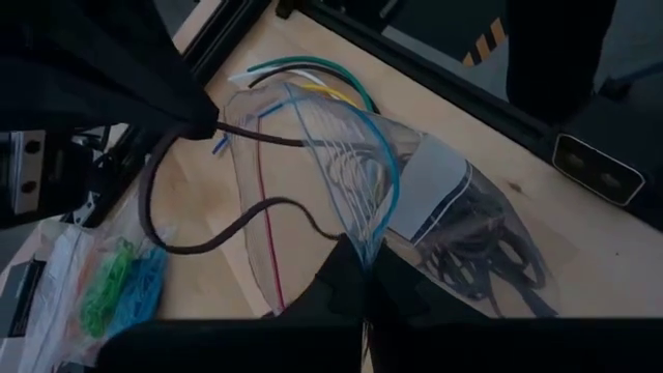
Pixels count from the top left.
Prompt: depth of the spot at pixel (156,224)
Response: 42.7 cm

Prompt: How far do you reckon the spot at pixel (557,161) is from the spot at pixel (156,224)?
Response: 43.1 cm

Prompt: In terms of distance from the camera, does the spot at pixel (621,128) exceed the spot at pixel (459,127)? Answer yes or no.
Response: no

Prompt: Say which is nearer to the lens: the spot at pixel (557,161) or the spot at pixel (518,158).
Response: the spot at pixel (557,161)

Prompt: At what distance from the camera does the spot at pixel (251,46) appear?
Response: 43.9 cm

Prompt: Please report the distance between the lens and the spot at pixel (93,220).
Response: 48.6 cm

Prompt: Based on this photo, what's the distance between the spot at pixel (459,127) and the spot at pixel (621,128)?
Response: 10.8 cm

